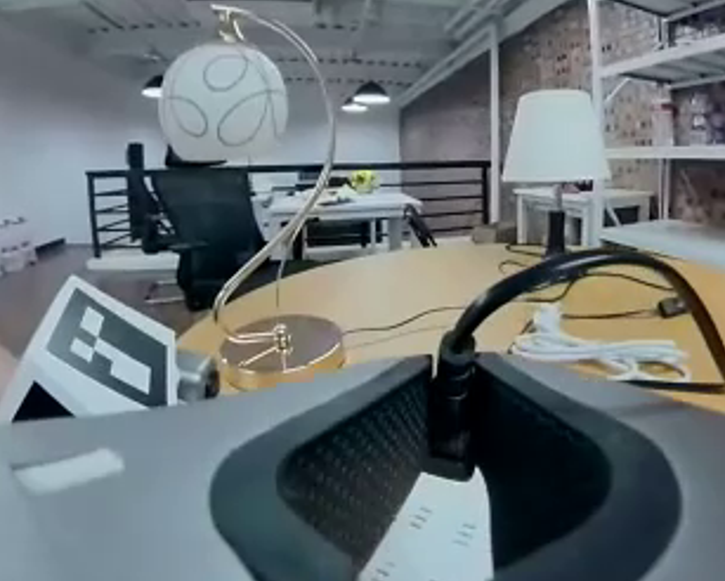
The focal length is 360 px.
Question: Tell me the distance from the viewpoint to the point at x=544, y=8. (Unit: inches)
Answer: 78.0 in

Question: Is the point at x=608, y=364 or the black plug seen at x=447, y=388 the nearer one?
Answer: the black plug seen at x=447, y=388

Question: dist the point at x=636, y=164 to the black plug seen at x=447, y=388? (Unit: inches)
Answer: 89.2 in

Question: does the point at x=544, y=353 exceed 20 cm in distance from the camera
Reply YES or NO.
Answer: YES

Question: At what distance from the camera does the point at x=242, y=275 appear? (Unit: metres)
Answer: 0.398 m

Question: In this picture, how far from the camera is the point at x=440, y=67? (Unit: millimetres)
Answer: 3906 mm

